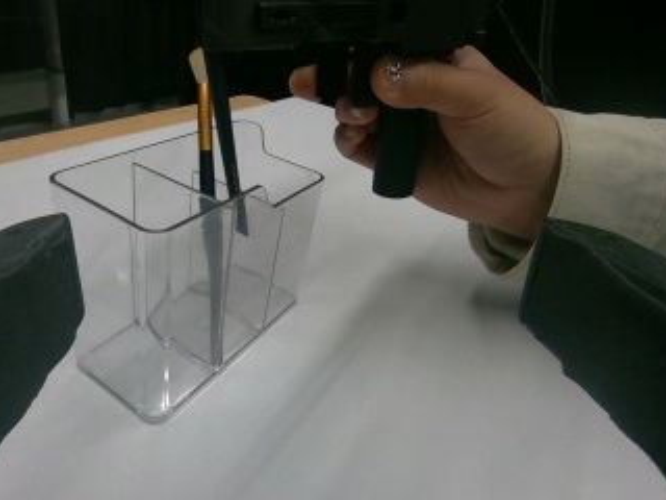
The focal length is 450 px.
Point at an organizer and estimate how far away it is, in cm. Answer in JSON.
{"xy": [192, 257], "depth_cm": 16.7}
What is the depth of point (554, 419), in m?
0.23
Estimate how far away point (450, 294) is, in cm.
32.0
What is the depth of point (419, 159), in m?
0.26
